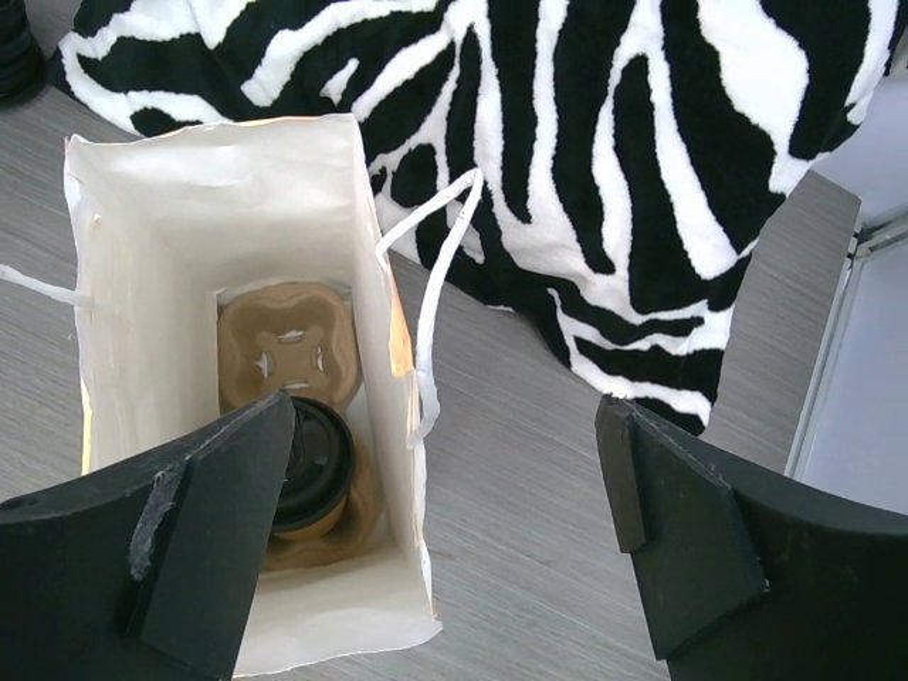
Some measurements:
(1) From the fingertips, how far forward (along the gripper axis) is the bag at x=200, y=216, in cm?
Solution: I'd say 15.2 centimeters.
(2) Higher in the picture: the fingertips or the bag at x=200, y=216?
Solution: The bag at x=200, y=216 is higher in the picture.
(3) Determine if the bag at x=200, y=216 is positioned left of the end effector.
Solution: Yes.
